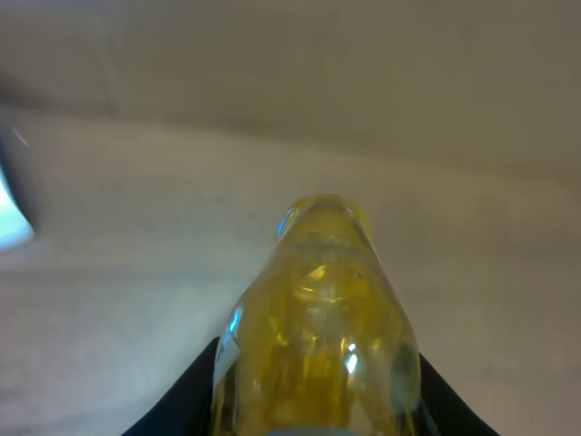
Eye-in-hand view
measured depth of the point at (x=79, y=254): 35.9 cm
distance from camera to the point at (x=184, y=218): 39.2 cm
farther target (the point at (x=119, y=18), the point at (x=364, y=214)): The point at (x=364, y=214)
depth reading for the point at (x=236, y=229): 39.8 cm
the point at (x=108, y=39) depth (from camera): 32.5 cm
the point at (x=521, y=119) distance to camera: 40.8 cm
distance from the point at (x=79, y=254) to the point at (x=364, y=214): 27.9 cm
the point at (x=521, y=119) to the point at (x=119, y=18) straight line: 39.8 cm
